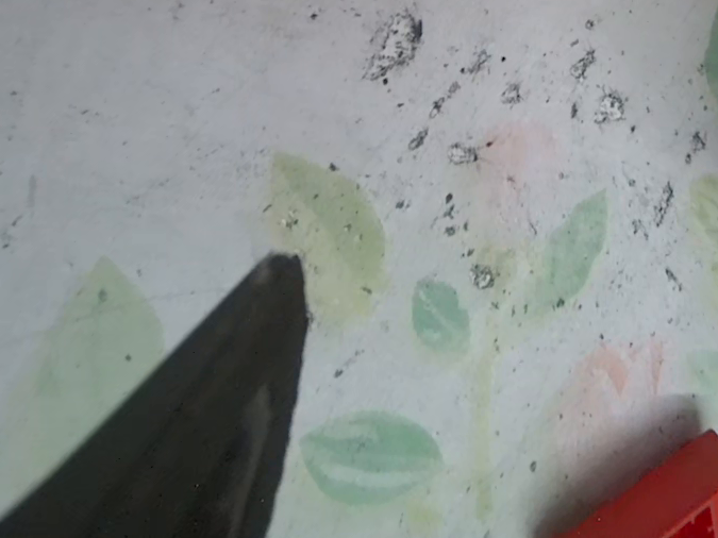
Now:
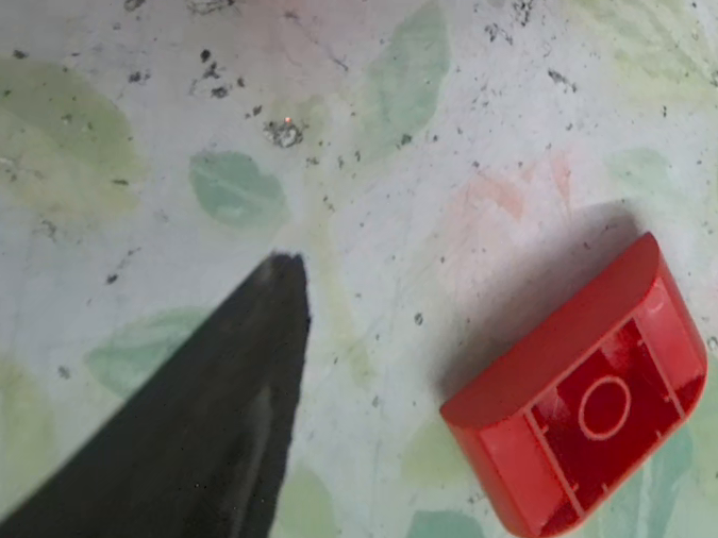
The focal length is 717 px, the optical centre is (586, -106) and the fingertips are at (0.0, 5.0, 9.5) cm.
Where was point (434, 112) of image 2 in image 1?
[584, 284]
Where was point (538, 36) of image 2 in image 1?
[665, 237]
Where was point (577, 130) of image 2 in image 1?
[674, 324]
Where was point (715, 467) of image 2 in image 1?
out of view
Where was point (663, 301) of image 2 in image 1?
out of view
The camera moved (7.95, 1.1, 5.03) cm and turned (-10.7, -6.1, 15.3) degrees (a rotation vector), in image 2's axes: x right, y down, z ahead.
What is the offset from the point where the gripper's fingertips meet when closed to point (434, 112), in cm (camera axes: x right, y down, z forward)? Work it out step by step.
Match in image 1: (584, 284)
Lens distortion: small
Corrected for the turn = (584, 284) rotated by (10.7, 6.1, -15.3) degrees = (737, 108)
Shift in x = 737 - 434 = 303 px
Pixels from centre = 737 - 586 = 151 px
Depth = (focal length · move right - pixels from centre · move ahead) / shift = (717 · 7.95 - 151 · 5.03) / 303 = (5700.15 - 759.53) / 303 = 4940.62 / 303 = 16.3 cm
Right of the camera ≈ -3.5 cm
Down from the camera ≈ 4.6 cm
Offset = (right, down, depth) - fingertips = (-3.5, 4.6, 16.3) - (0.0, 5.0, 9.5) = (-3.5, -0.4, 6.8) cm
Between the fingers? no
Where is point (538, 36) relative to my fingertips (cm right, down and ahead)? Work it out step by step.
Match in image 1: (665, 237)
Lens distortion: small
Corrected for the turn = (665, 237) rotated by (10.7, 6.1, -15.3) degrees = (803, 51)
Shift in x = 803 - 538 = 265 px
Pixels from centre = 803 - 586 = 217 px
Depth = (focal length · move right - pixels from centre · move ahead) / shift = (717 · 7.95 - 217 · 5.03) / 265 = (5700.15 - 1091.51) / 265 = 4608.64 / 265 = 17.4 cm
Right of the camera ≈ -1.2 cm
Down from the camera ≈ 3.2 cm
Offset = (right, down, depth) - fingertips = (-1.2, 3.2, 17.4) - (0.0, 5.0, 9.5) = (-1.2, -1.8, 7.9) cm
Between the fingers? no
